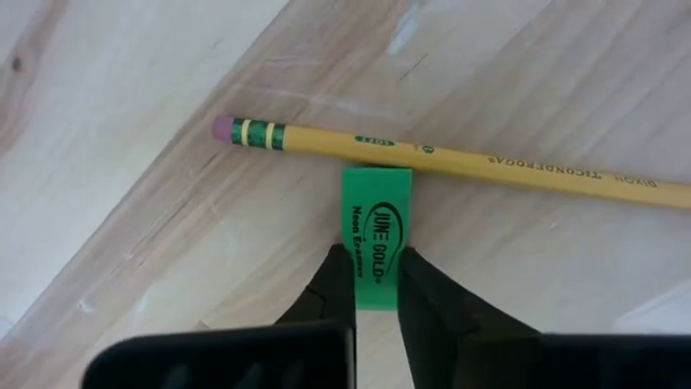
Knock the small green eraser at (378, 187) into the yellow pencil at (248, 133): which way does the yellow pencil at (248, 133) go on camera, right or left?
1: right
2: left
2
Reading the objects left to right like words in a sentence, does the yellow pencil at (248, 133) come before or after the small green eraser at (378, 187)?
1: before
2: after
1
